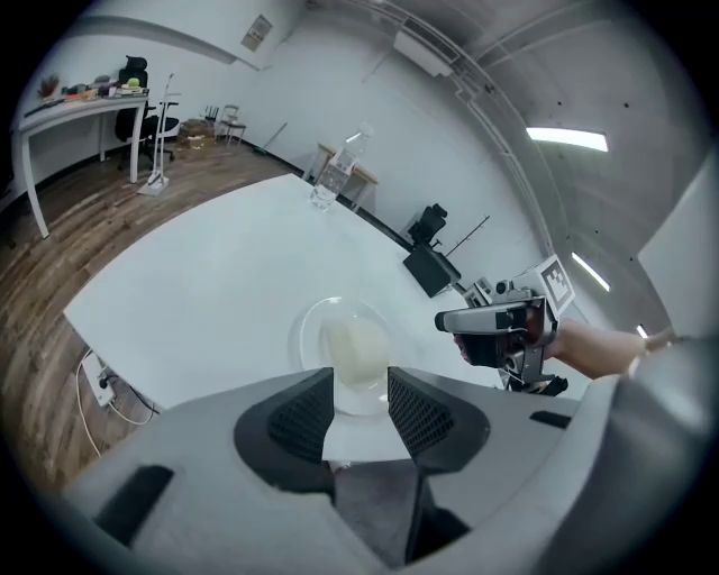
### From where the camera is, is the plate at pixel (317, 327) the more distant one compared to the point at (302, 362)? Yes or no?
yes

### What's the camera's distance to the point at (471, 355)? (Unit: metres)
The camera is 0.181 metres from the point at (471, 355).

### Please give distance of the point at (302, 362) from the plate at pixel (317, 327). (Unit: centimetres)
That's roughly 4.6 centimetres.

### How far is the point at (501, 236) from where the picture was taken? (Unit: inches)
Estimated at 132.6 inches.

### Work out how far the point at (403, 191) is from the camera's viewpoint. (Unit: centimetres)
I'd estimate 298.7 centimetres.

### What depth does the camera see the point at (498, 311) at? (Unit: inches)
About 6.0 inches.

